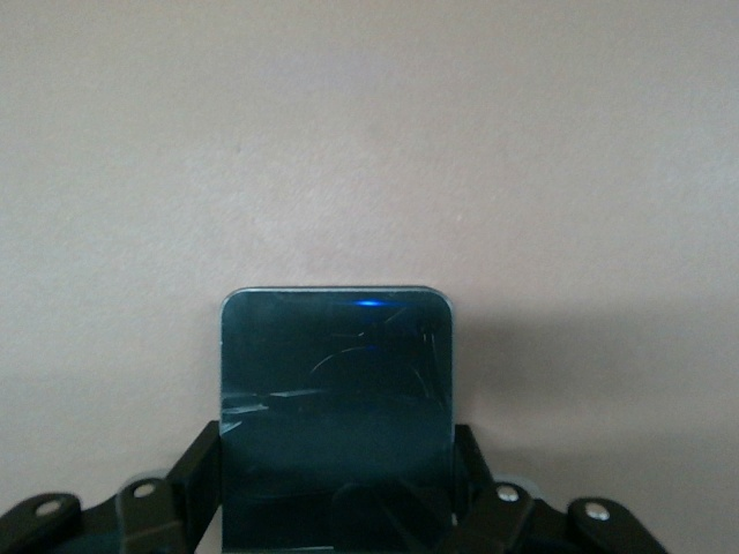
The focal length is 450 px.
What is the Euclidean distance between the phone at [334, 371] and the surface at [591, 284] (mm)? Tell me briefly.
The Euclidean distance from the phone at [334, 371] to the surface at [591, 284] measures 92 mm.
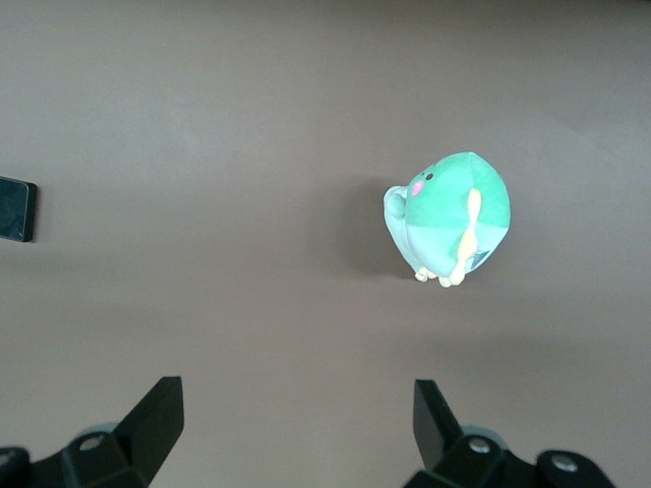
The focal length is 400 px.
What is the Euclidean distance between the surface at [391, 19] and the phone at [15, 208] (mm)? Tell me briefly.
The Euclidean distance from the surface at [391, 19] to the phone at [15, 208] measures 579 mm.
